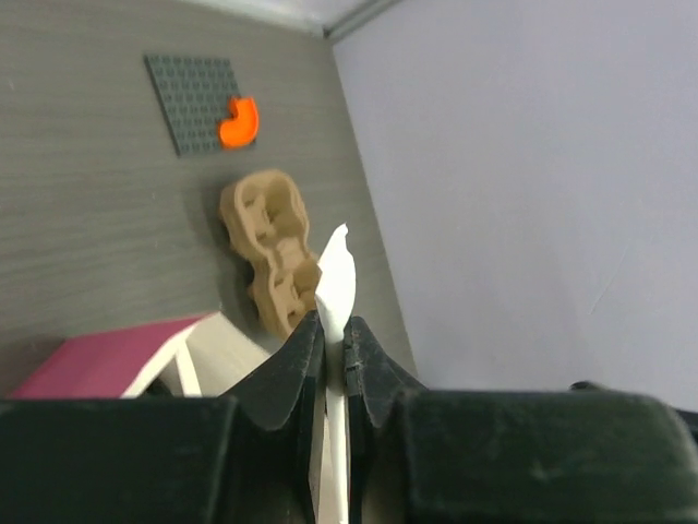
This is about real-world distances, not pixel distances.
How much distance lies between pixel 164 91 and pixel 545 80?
53.4 cm

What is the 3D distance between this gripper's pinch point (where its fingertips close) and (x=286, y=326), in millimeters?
427

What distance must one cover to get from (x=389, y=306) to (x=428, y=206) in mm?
190

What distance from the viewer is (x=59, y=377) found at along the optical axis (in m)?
0.36

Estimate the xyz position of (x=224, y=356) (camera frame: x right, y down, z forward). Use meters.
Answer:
(-0.082, 0.062, 0.308)

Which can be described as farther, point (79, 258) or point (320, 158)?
point (320, 158)

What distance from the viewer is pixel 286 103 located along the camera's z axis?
0.75 metres

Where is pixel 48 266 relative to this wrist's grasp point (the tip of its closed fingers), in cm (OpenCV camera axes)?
(-28.6, -1.4, 29.9)

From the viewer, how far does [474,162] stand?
78.0 centimetres

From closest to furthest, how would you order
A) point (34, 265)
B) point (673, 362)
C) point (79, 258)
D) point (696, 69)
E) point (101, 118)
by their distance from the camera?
point (34, 265) → point (79, 258) → point (101, 118) → point (696, 69) → point (673, 362)

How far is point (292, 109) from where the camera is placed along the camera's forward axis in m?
0.76

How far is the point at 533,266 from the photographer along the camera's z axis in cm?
75.3

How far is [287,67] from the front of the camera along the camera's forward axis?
76.7 centimetres

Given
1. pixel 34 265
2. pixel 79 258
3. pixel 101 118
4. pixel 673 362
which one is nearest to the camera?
pixel 34 265

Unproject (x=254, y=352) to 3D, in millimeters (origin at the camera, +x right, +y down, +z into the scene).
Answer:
(-59, 56, 292)

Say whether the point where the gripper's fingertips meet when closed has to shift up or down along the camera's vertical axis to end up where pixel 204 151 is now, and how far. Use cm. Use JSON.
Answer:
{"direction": "up", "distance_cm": 16.2}

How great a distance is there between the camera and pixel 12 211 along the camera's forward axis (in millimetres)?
433

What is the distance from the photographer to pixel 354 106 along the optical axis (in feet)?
2.94

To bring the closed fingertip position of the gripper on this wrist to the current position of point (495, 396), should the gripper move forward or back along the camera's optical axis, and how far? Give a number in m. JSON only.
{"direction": "back", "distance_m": 0.114}

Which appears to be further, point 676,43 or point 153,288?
point 676,43

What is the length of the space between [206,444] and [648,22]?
772 mm

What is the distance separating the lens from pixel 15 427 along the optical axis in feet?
0.10

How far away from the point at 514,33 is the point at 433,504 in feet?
2.64

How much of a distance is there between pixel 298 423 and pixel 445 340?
826 millimetres

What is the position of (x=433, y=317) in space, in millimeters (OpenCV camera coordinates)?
(156, 102, 874)

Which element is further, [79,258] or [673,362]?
[673,362]

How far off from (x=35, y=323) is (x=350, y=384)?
0.45 metres
